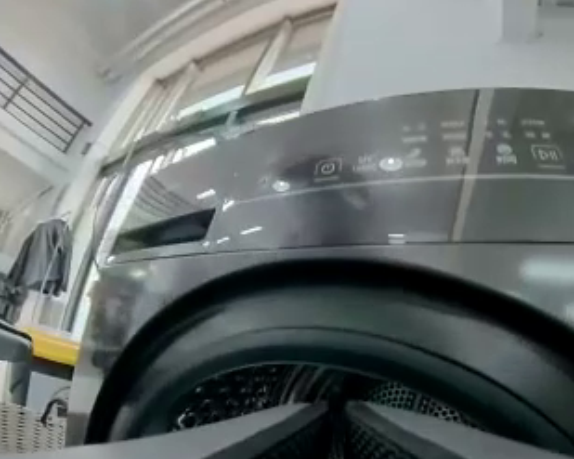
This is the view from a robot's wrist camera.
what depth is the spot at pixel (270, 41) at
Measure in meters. 3.040 m.
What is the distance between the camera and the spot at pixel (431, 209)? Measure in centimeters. Roughly 14.3 cm.
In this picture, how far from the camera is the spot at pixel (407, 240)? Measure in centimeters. It's 14.0 cm away.
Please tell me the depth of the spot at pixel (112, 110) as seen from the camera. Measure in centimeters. The camera is 410.4 cm from the spot at pixel (112, 110).
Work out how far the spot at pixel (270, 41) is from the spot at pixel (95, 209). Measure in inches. The distance is about 114.6 in.
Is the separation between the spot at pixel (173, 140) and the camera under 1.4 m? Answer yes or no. No.
